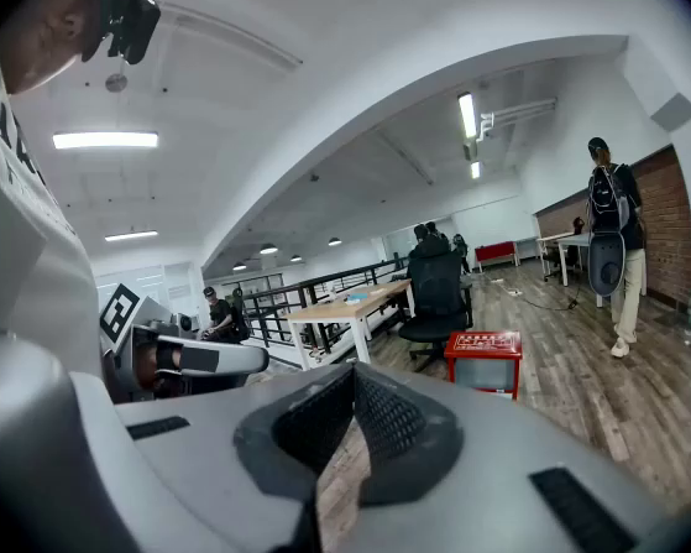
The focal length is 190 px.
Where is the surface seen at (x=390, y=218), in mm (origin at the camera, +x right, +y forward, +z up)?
(1346, 5447, 1771)

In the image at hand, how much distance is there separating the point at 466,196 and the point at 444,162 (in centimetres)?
148.2

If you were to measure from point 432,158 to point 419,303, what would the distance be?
174.73 inches

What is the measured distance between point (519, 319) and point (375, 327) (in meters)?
1.943

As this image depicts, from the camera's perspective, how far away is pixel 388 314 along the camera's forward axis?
3165 millimetres

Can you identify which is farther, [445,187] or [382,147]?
[445,187]

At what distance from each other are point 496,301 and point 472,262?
11.164 feet

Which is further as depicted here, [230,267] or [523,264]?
[230,267]

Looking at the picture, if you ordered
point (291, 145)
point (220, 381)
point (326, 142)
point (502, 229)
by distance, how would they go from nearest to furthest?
point (220, 381) < point (326, 142) < point (291, 145) < point (502, 229)

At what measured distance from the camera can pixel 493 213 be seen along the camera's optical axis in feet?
15.484

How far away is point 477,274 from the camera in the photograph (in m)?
4.832

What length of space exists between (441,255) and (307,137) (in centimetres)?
171.6

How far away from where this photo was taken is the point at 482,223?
4.967 m

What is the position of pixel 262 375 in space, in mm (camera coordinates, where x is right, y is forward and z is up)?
(-1047, 2116, -1242)

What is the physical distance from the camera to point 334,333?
231.1 cm

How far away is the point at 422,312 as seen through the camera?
1.689 metres

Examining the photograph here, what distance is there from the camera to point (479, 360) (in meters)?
0.863

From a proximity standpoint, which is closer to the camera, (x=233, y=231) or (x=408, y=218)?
(x=233, y=231)

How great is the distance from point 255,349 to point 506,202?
22.866 feet

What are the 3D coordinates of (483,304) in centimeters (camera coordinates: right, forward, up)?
(217.4, 251.3, -46.1)

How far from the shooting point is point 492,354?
65.3 centimetres

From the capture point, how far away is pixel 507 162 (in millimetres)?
3883

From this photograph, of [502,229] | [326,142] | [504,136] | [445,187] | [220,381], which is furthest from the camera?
[445,187]
